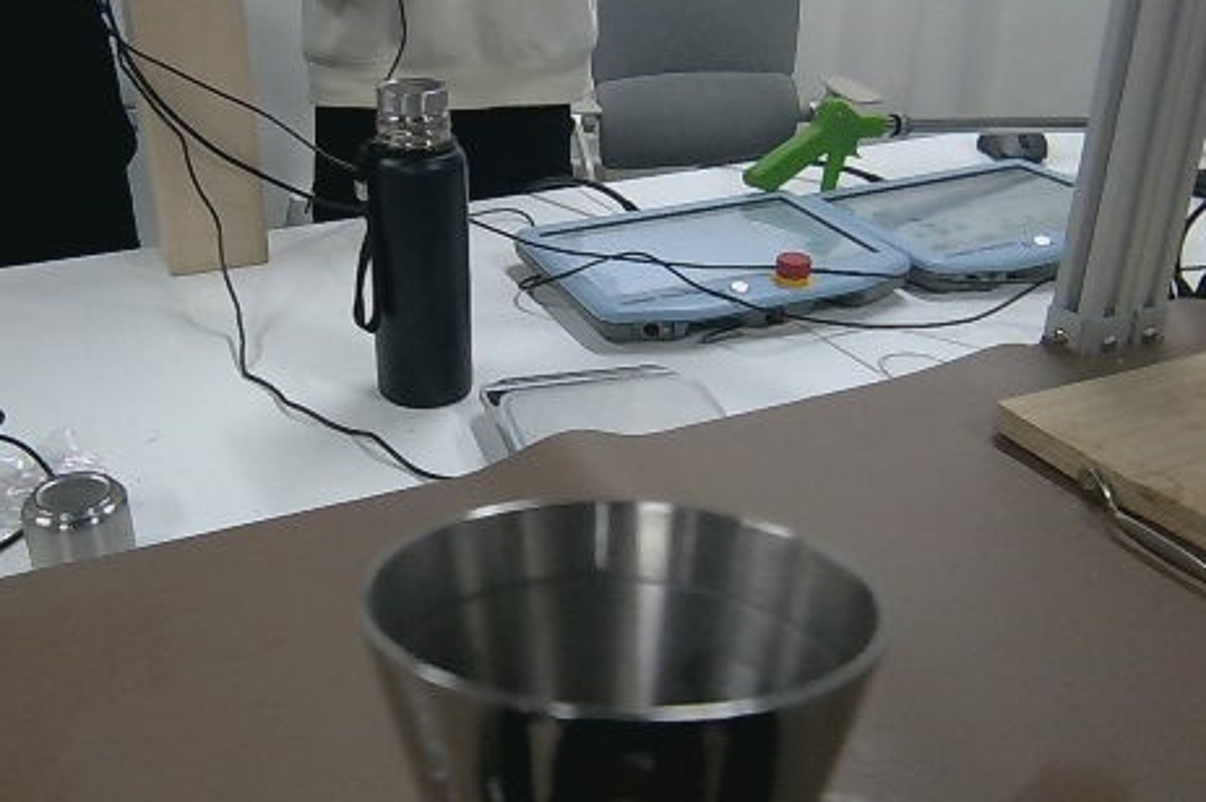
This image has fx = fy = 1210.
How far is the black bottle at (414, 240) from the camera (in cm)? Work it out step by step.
Physical size ≈ 23.1 cm
Endpoints: (412, 79), (418, 407)
Size in the image = √((418 − 412)² + (407 − 79)²) = 328 px
Depth = focal length × physical size / size in the image = 1210 × 23.1 / 328 = 85.2 cm
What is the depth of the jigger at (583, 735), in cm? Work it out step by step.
Physical size ≈ 6.8 cm
Endpoints: (402, 735), (845, 735)
Size in the image = 845 − 402 = 443 px
Depth = focal length × physical size / size in the image = 1210 × 6.8 / 443 = 18.6 cm
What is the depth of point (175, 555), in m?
0.53
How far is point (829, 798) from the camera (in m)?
0.40
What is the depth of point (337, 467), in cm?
79.6
